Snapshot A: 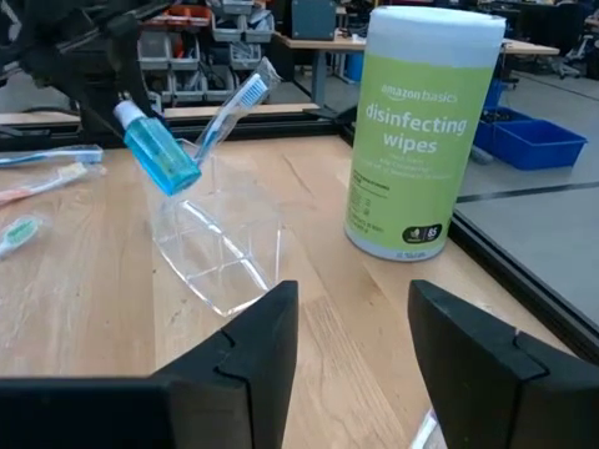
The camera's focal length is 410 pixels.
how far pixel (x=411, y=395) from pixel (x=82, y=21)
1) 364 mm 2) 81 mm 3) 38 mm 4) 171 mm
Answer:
1)
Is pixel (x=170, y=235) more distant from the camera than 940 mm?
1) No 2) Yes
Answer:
1)
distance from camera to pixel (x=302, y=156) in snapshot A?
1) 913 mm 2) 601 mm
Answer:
2)
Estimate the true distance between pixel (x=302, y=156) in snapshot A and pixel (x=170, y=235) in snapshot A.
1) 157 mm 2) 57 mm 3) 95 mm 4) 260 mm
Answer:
4)
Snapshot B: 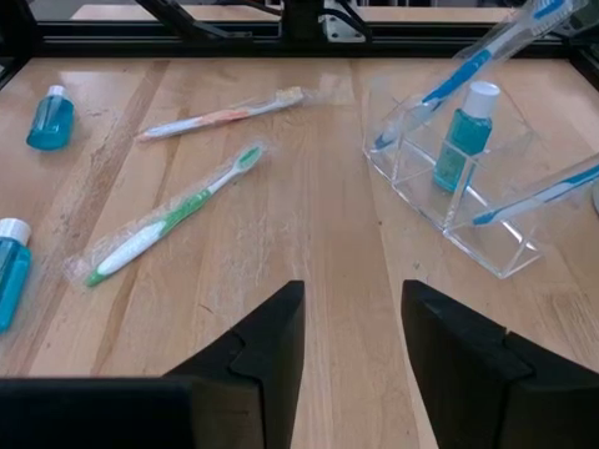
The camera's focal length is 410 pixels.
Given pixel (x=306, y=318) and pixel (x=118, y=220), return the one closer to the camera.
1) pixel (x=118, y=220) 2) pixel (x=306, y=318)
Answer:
2)
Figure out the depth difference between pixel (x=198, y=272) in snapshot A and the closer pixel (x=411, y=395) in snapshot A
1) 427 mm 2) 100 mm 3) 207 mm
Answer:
2)
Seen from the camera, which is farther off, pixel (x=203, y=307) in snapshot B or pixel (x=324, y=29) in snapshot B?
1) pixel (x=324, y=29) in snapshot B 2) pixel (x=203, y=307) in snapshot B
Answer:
1)
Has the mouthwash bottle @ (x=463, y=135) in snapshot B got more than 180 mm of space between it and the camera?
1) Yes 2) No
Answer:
1)
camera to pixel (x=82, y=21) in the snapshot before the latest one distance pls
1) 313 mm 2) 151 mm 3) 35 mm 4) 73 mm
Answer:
1)
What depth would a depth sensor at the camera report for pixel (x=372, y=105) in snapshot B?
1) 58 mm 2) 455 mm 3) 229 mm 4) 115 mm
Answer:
2)
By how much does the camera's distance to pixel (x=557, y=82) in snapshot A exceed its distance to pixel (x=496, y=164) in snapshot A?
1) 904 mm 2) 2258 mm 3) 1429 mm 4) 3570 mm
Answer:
2)
